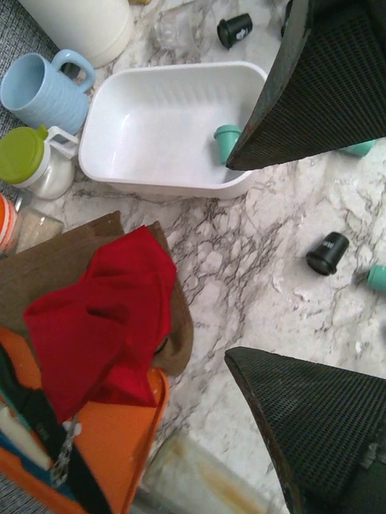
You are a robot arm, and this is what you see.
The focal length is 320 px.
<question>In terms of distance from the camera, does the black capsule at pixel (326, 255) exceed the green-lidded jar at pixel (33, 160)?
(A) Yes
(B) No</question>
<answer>B</answer>
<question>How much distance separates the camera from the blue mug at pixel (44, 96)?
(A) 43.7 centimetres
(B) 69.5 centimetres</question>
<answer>A</answer>
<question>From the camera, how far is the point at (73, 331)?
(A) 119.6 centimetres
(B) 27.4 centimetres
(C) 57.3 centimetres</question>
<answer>B</answer>
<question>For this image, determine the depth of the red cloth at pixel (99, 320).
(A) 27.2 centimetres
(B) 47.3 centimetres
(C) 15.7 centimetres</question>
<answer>A</answer>
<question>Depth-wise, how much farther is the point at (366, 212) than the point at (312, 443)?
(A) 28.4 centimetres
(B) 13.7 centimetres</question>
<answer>A</answer>
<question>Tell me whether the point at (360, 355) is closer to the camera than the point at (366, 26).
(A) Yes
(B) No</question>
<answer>B</answer>
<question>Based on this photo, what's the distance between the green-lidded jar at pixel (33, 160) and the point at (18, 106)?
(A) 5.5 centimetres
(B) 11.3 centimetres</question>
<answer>B</answer>
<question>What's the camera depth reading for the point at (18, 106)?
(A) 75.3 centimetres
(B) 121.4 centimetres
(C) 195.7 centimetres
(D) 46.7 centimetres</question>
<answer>D</answer>
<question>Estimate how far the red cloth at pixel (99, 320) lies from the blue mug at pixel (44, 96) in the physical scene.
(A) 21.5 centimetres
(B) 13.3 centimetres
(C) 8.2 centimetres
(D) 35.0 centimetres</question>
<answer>D</answer>
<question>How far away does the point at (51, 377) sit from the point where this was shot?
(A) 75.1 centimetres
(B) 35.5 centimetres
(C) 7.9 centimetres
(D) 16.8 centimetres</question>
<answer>B</answer>
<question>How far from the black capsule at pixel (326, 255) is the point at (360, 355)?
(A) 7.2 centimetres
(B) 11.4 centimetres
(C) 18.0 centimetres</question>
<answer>B</answer>
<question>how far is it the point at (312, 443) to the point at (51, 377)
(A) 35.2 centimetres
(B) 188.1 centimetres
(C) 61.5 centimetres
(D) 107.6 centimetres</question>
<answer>A</answer>
